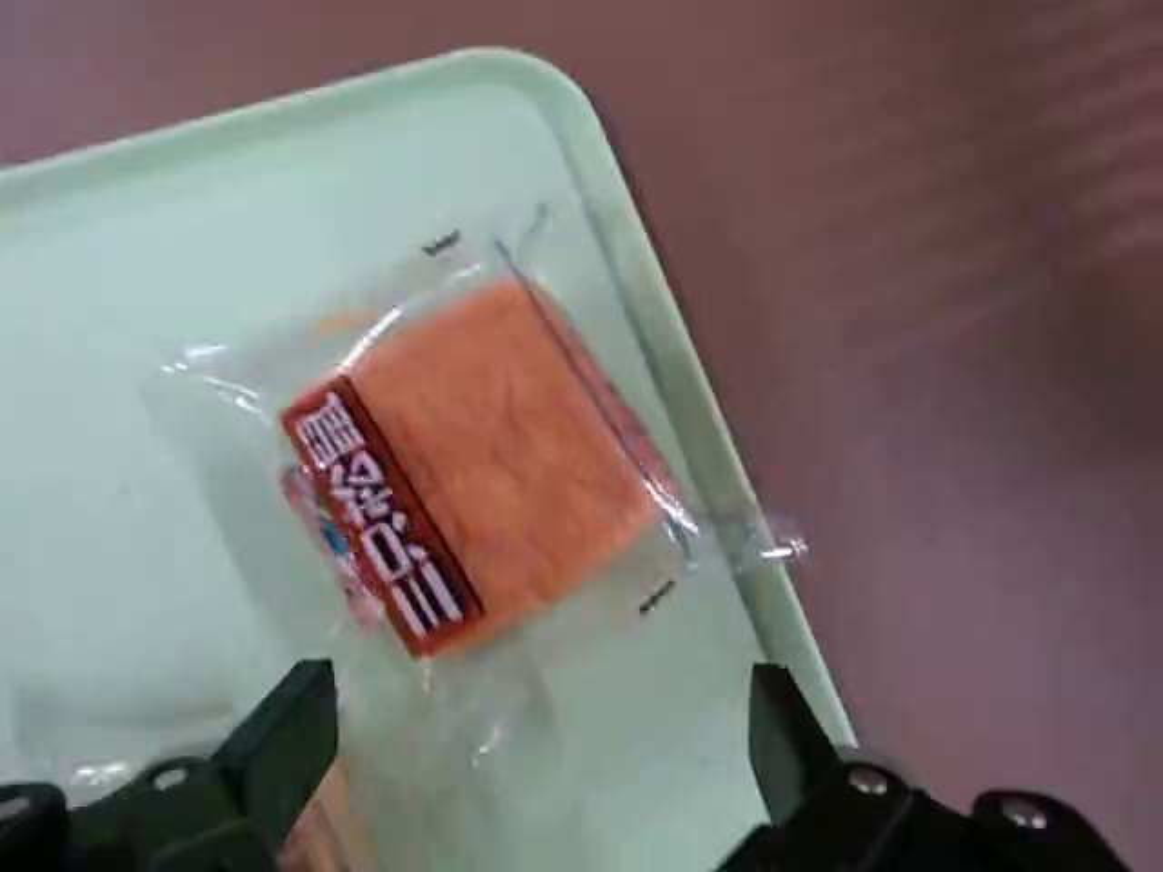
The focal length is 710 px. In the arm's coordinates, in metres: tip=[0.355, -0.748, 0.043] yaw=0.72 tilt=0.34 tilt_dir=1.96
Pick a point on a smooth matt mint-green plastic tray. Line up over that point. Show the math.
Smooth matt mint-green plastic tray: at (211, 227)
Spot straight below the gripper: (540, 655)
Offset right in the image ≈ -0.100 m
Offset up in the image ≈ 0.125 m
Image right, in the arm's axes = (cos(yaw), sin(yaw)) = (cos(0.72), sin(0.72)) = (0.752, 0.659)
Image up, in the arm's axes = (-sin(yaw), cos(yaw)) = (-0.659, 0.752)
Move = offset right × image right + offset up × image up = -0.100 × (0.752, 0.659) + 0.125 × (-0.659, 0.752) = (-0.158, 0.028) m
Target = tip + move = (0.355, -0.748) + (-0.158, 0.028) = (0.197, -0.720) m
Length of the move = √((-0.158)² + 0.028²) = 0.160 m
Already lined up (within 0.02 m)? 0.160 ≥ 0.02, so no
